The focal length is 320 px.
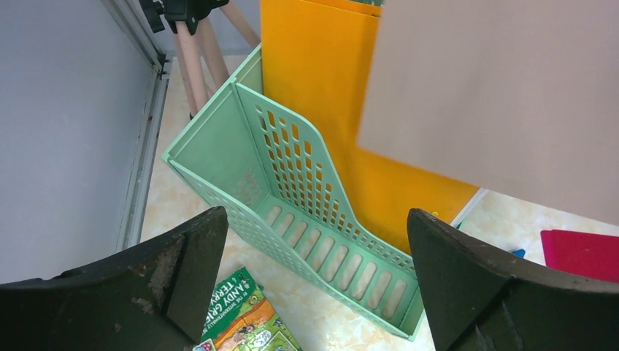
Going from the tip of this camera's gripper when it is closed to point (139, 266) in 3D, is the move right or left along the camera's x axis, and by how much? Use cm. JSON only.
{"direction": "left", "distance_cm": 4.4}

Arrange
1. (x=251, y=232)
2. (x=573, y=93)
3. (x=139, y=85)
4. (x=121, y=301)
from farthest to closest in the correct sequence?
(x=139, y=85)
(x=251, y=232)
(x=573, y=93)
(x=121, y=301)

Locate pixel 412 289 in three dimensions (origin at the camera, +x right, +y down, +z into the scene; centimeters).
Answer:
(13.6, 16.0, 43.9)

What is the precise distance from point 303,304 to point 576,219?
1.447 feet

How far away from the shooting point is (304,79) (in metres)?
0.273

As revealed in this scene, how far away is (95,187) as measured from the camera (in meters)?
0.481

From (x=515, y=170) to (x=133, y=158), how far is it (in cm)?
60.0

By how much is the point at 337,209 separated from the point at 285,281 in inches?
6.02

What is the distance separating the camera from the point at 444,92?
20.3 centimetres

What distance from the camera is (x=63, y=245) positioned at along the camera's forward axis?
0.415m

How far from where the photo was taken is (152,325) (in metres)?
0.083

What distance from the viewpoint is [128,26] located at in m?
0.559

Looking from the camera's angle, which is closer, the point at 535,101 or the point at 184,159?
the point at 535,101

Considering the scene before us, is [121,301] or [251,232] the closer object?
[121,301]

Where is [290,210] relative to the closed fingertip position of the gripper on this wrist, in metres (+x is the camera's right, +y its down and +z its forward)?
(-0.038, 0.034, 0.341)

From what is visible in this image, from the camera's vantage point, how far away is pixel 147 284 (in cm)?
8.1

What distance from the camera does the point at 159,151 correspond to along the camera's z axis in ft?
1.769

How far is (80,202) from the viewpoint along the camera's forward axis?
0.448 meters

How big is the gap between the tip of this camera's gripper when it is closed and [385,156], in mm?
126

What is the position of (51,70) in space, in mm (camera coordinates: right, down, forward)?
(-342, -136, 405)

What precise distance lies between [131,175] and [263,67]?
41.3 centimetres

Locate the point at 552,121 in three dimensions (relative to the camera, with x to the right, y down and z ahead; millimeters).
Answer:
(142, -32, 186)

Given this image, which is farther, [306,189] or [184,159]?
[306,189]

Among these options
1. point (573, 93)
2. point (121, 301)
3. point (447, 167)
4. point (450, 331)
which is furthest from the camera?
point (447, 167)

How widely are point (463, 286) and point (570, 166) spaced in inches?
6.42

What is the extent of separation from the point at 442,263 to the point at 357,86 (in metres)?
0.183

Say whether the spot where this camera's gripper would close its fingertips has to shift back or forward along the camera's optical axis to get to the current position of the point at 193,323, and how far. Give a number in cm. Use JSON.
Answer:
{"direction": "back", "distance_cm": 3.9}
